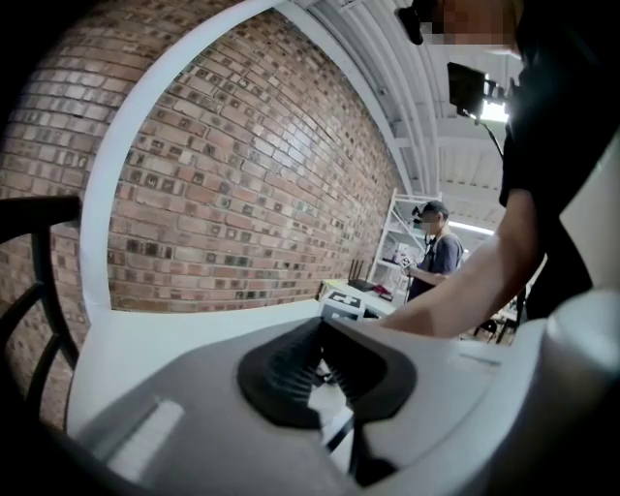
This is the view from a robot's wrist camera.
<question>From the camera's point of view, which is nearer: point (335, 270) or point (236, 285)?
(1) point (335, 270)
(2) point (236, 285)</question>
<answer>2</answer>
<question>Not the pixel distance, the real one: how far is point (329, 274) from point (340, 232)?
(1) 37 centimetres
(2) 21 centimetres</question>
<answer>1</answer>
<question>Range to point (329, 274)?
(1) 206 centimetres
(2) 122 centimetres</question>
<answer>2</answer>
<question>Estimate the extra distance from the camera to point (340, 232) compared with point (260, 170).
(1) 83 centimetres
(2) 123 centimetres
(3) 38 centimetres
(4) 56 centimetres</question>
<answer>4</answer>
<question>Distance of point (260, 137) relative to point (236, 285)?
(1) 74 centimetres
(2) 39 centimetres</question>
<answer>1</answer>
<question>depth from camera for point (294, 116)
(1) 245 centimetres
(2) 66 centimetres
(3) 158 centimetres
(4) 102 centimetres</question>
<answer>2</answer>
